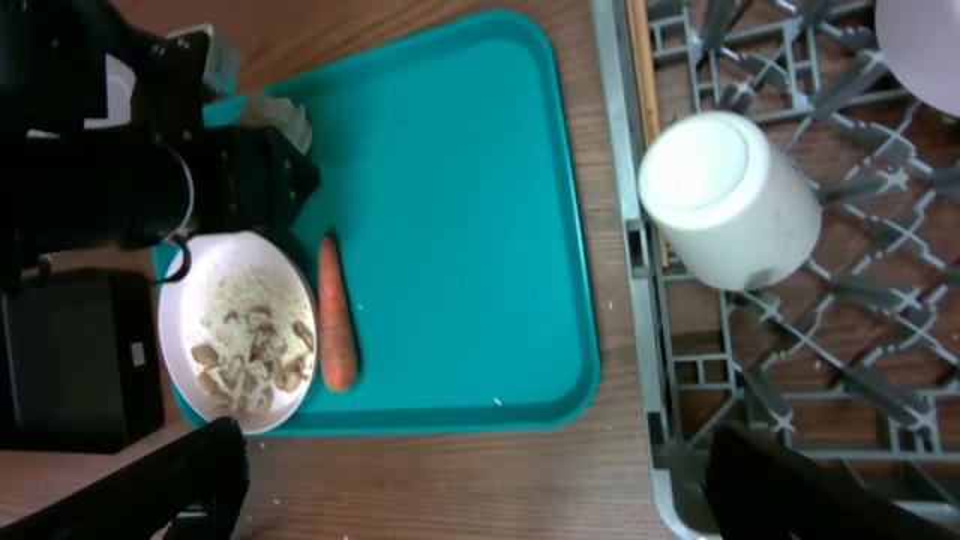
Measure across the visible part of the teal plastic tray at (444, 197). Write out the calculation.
True size ≈ 30.4 cm
Edges: (425, 32), (436, 431)
Apparent size = sqrt((436 - 425)^2 + (431 - 32)^2) = 399 px
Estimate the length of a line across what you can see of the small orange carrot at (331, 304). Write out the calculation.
True size ≈ 12.5 cm
Edges: (323, 239), (342, 391)
Apparent size = sqrt((342 - 323)^2 + (391 - 239)^2) = 153 px
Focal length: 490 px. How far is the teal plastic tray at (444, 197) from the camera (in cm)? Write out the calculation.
Distance from the camera = focal length * true size / apparent size = 490 * 30.4 / 399 = 37.3 cm
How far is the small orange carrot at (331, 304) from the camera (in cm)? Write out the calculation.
Distance from the camera = focal length * true size / apparent size = 490 * 12.5 / 153 = 40.0 cm
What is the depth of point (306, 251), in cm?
42.6
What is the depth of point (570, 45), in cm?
34.3
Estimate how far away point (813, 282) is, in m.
0.296
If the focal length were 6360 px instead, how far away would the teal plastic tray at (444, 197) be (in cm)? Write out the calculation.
Distance from the camera = focal length * true size / apparent size = 6360 * 30.4 / 399 = 484.6 cm
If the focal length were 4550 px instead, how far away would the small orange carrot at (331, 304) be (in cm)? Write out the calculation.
Distance from the camera = focal length * true size / apparent size = 4550 * 12.5 / 153 = 371.7 cm
